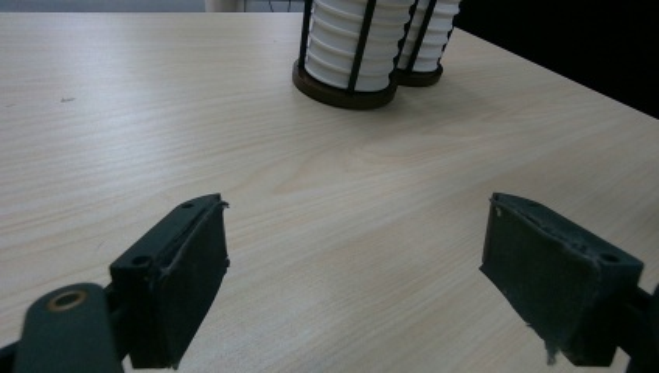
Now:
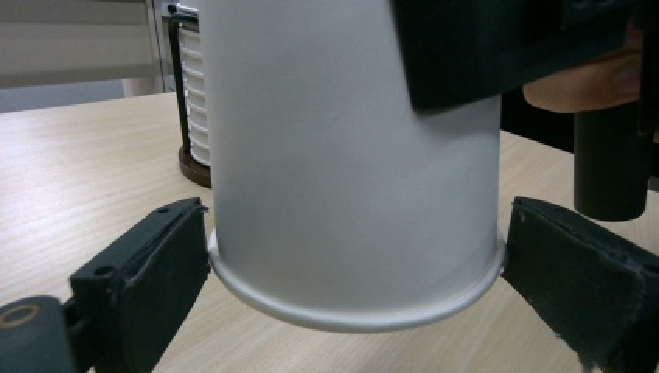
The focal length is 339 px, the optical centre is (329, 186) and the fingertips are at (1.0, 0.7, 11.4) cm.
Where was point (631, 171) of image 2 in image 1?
out of view
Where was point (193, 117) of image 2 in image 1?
[316, 32]
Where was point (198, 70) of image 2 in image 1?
out of view
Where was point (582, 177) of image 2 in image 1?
out of view
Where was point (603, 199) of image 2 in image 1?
out of view
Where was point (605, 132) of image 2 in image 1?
out of view
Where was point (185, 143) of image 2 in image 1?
[301, 58]
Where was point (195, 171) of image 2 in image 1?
[309, 85]
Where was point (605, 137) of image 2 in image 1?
out of view
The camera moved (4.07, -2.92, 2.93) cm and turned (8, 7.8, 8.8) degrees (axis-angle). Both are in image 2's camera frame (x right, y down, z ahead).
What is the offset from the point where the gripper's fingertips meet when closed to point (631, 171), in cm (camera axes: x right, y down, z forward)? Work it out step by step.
In image 1: out of view, so can't triangulate
Estimated depth ≈ 12.7 cm
Right of the camera ≈ 11.5 cm
Down from the camera ≈ -0.6 cm
Offset = (right, down, depth) − fingertips = (11.5, -0.6, 12.7) − (1.0, 0.7, 11.4) = (10.5, -1.3, 1.3) cm
Would closing now pinch that exact spot? no
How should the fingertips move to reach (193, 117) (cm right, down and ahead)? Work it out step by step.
In image 1: (316, 32)
Lens distortion: small
Corrected for the turn = (316, 32) rotated by (-8, -7.8, -8.8) degrees = (252, 91)
Disparity in x = 252 − 193 = 59 px
Pixels from centre = 252 − 329 = -77 px
Depth = (focal length × move right − pixels from centre × move ahead) ÷ disparity = (339 × 4.07 − (-77) × 2.93) ÷ 59 = (1379.73 − (-225.61)) ÷ 59 = 1605.34 ÷ 59 = 27.2 cm
Right of the camera ≈ -11.0 cm
Down from the camera ≈ -5.7 cm
Offset = (right, down, depth) − fingertips = (-11.0, -5.7, 27.2) − (1.0, 0.7, 11.4) = (-12.0, -6.4, 15.8) cm
Would closing now pinch that exact spot? no
